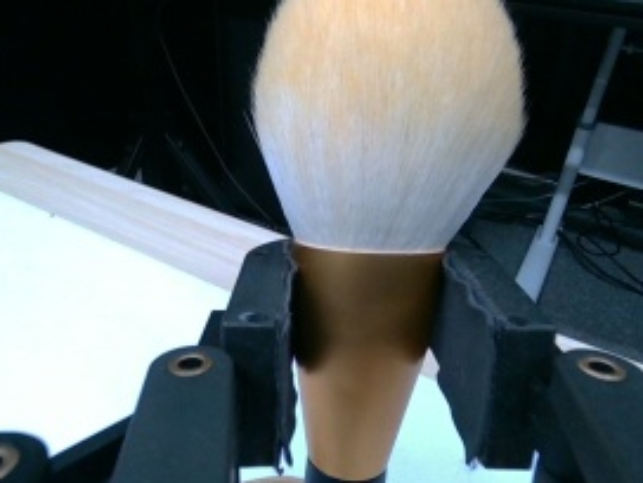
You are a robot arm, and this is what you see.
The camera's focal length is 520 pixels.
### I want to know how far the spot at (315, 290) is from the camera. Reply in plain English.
That's 9.2 centimetres.

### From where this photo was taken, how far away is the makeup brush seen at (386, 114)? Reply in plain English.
Its depth is about 7.7 centimetres.

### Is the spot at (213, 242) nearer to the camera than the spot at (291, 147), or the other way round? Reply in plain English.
Looks like the spot at (291, 147).

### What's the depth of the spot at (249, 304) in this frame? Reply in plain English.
7.8 centimetres from the camera.

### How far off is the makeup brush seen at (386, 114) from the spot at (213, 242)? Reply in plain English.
That's roughly 34.8 centimetres.

